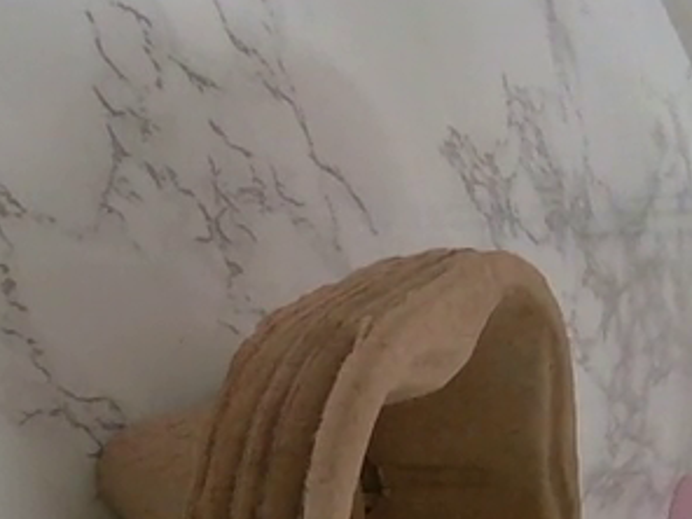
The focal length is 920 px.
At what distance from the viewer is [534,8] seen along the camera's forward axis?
35.6cm

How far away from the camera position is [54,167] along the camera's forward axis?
0.520ft

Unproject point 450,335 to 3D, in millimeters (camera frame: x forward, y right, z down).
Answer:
(146, 16, 12)

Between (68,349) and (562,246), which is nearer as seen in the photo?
(68,349)

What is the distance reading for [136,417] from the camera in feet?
0.572

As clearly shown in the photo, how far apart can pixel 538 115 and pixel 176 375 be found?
8.70 inches

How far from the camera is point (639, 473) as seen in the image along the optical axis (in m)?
0.494

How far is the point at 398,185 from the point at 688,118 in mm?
368

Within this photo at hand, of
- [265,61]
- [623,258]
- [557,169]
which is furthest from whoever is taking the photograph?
[623,258]

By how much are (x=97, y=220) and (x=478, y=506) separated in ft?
0.329

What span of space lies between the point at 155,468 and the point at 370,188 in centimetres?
11.8

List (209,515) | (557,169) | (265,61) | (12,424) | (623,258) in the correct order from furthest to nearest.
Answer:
(623,258) → (557,169) → (265,61) → (12,424) → (209,515)

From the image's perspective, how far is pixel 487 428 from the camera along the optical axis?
0.191 meters

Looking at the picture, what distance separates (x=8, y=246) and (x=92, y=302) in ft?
0.070

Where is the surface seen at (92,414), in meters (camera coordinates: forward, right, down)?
(0.165, -0.047, 0.029)

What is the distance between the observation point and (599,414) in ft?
1.415

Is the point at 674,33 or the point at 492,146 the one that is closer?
the point at 492,146

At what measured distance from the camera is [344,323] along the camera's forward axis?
0.131 m

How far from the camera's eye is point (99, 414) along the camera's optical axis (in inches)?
6.54

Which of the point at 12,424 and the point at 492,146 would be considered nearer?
the point at 12,424

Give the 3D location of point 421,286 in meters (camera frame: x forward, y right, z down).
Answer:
(0.143, 0.011, 0.004)

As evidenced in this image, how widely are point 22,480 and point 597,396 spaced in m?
0.326

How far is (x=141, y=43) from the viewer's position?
17.8 centimetres
